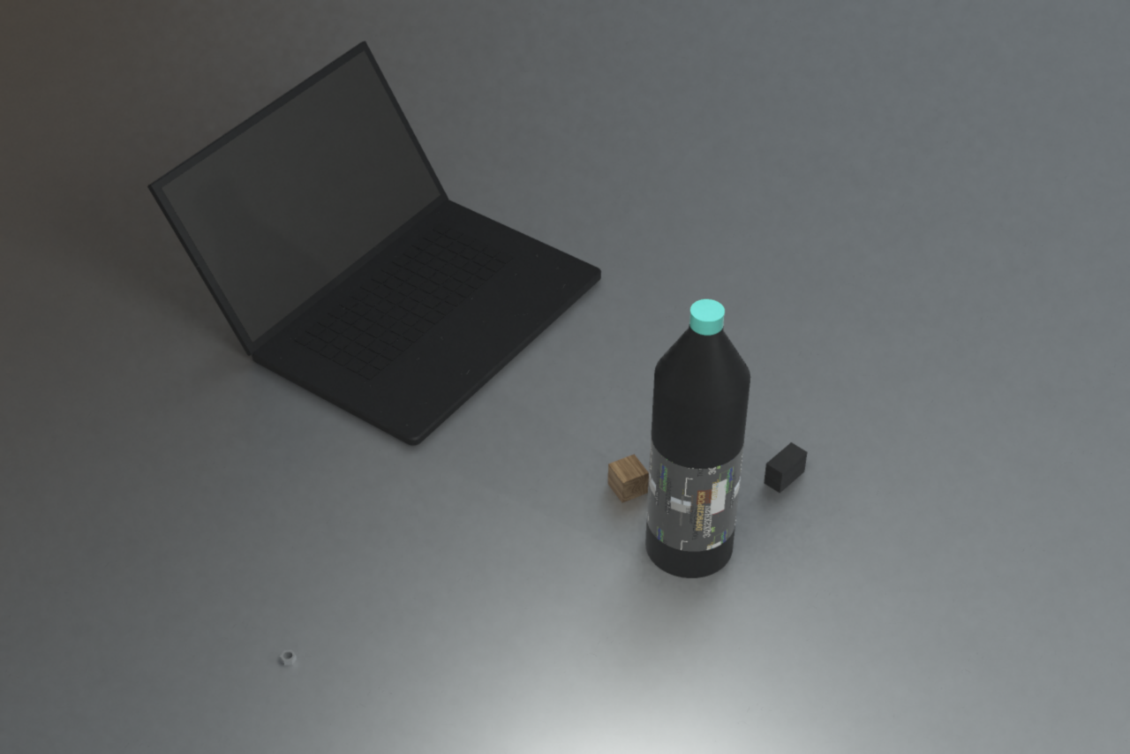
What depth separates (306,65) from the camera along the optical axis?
7.854ft

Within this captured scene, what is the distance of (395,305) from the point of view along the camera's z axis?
6.593ft

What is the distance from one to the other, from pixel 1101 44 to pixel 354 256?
111.4 cm

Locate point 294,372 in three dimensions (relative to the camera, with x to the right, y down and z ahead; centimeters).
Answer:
(-29.8, -0.5, 192.6)

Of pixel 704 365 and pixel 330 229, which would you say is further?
pixel 330 229

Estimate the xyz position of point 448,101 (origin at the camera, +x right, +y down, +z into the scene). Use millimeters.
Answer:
(-154, -366, 2331)

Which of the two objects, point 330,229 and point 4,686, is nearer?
point 4,686

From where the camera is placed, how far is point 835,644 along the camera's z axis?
1668mm

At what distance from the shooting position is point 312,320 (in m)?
1.99

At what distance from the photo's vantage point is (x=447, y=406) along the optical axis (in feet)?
6.19

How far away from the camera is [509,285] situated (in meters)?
2.04

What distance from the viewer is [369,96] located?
2.08 metres

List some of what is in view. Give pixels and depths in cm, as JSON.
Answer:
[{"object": "bottle", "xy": [696, 448], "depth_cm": 160.3}, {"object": "laptop", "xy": [360, 255], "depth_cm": 205.9}]

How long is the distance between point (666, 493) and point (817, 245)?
1.858 feet

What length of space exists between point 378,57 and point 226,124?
0.24m

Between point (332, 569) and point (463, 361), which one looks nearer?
point (332, 569)

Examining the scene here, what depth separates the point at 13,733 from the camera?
1.59m

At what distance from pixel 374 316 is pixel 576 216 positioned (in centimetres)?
30.7
